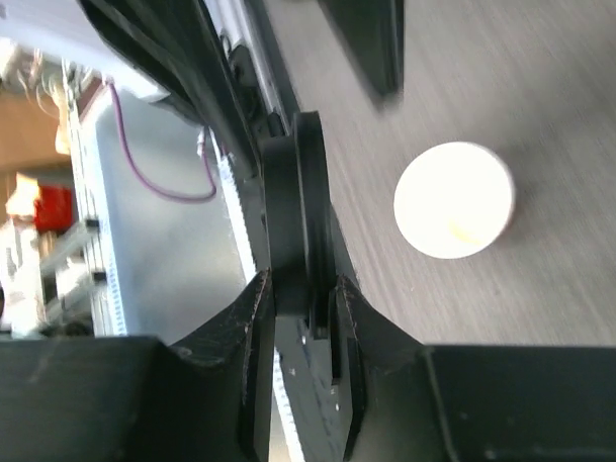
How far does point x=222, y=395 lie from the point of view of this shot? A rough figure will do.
It's roughly 6 cm from the lens.
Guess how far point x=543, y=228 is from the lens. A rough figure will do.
34 cm from the camera.
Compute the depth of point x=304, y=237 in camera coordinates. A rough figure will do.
It's about 12 cm away.
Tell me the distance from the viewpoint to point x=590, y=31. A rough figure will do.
It's 33 cm away.
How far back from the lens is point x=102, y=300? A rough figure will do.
Its depth is about 80 cm.
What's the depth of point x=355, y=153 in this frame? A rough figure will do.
The camera is 46 cm from point x=355, y=153.
